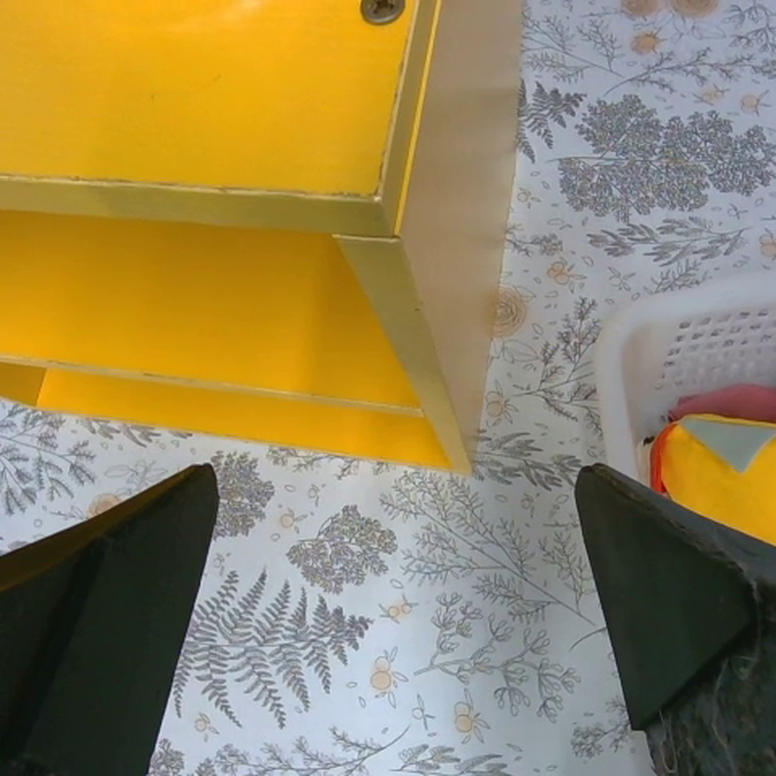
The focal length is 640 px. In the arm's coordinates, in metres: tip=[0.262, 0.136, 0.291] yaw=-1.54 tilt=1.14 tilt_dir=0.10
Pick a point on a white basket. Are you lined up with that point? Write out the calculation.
White basket: at (723, 332)
Going straight down, the gripper lands at: (470, 533)
Offset right in the image ≈ 0.149 m
Offset up in the image ≈ 0.104 m
Image right, in the arm's axes = (cos(yaw), sin(yaw)) = (cos(-1.54), sin(-1.54)) = (0.031, -1.000)
Image up, in the arm's axes = (-sin(yaw), cos(yaw)) = (1.000, 0.031)
Move = offset right * image right + offset up * image up = 0.149 * (0.031, -1.000) + 0.104 * (1.000, 0.031) = (0.109, -0.146) m
Target = tip + move = (0.262, 0.136) + (0.109, -0.146) = (0.371, -0.010) m
Distance to move = sqrt(0.109^2 + (-0.146)^2) = 0.182 m
Lined up (within 0.02 m)? 0.182 >= 0.02, so no
